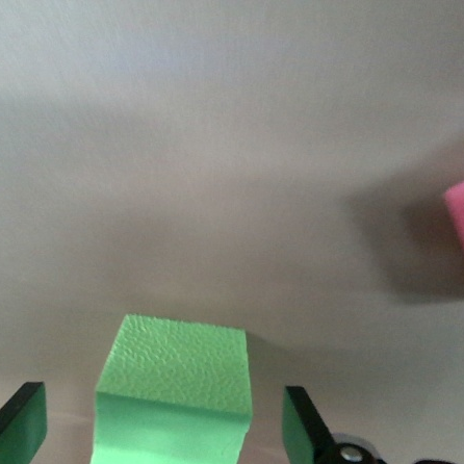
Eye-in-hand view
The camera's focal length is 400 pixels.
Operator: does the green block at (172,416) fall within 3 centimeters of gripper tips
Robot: Yes
